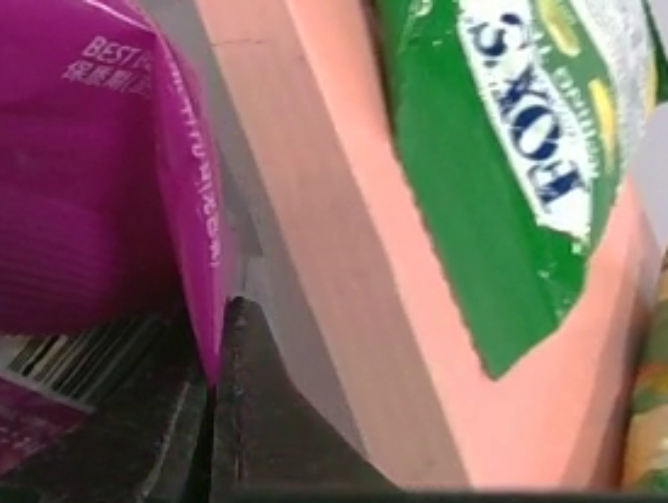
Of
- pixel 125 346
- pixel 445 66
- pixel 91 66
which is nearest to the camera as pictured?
pixel 91 66

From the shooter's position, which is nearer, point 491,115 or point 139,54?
point 139,54

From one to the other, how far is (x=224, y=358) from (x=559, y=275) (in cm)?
7.2

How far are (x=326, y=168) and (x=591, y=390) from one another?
0.085 metres

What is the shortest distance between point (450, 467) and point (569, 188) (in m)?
0.054

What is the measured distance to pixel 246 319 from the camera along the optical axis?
0.132m

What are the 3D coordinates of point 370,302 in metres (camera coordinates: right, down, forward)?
(0.005, 0.007, 0.141)

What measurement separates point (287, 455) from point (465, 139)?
0.082 metres

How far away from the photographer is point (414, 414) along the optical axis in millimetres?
142

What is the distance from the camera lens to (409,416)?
14.2 centimetres

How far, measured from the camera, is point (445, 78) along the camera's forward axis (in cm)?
15.4

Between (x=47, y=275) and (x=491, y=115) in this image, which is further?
(x=491, y=115)

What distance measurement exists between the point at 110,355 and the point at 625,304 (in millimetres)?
146

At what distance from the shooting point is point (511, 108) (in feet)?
0.529

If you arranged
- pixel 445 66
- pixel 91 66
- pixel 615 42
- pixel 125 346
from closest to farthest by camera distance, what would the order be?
pixel 91 66, pixel 125 346, pixel 445 66, pixel 615 42

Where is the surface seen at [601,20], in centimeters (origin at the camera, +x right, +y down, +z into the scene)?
(5.4, -4.7, 19.7)

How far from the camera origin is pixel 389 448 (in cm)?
14.3

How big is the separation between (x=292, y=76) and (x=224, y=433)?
0.206ft

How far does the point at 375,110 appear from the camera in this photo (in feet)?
0.483

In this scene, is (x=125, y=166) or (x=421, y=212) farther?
(x=421, y=212)

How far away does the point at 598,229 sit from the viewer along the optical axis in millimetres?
177

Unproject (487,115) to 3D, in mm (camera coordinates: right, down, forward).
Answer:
(25, -22, 158)

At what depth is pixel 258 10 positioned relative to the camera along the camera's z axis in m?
0.138
